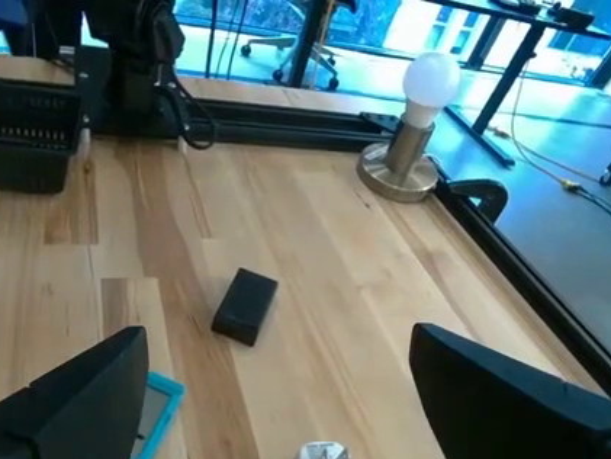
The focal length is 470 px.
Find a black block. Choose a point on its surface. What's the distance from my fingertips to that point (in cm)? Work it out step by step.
Where the fingertips would meet: pixel (290, 340), depth ≈ 10.9 cm
Black block: pixel (240, 314), depth ≈ 35.3 cm
Forward = object depth - fingertip depth = 35.3 - 10.9 = 24.4 cm
Right of the fingertips ≈ -1.4 cm
Down from the fingertips ≈ 2.2 cm
Total distance = √(forward² + right² + down²) = √(24.4² + (-1.4)² + 2.2²) = 24.5 cm
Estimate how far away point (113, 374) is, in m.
0.083
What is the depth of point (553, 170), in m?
3.055
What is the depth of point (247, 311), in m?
0.357
